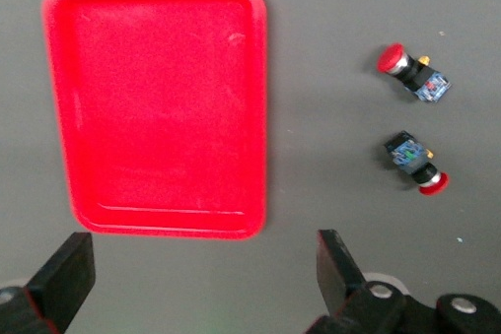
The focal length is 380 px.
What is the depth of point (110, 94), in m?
0.503
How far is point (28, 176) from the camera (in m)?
0.551
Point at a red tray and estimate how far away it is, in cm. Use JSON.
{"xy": [159, 65], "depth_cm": 48.5}
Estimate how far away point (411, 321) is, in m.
0.099
